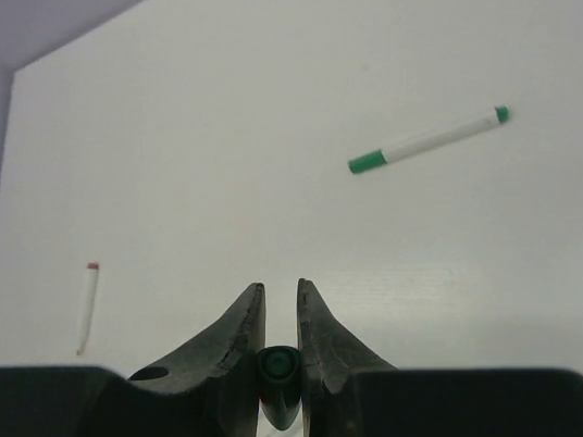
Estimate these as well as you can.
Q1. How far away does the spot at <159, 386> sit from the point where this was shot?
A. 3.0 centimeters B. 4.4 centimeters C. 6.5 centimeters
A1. C. 6.5 centimeters

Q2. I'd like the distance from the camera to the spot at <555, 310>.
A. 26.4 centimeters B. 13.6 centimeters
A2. A. 26.4 centimeters

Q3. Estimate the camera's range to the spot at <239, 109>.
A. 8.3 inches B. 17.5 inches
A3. B. 17.5 inches

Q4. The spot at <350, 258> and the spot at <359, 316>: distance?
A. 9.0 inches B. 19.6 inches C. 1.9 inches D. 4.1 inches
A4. C. 1.9 inches

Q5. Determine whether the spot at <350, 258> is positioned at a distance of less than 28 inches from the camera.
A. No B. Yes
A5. B. Yes

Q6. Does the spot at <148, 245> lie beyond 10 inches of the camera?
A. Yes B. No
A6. A. Yes

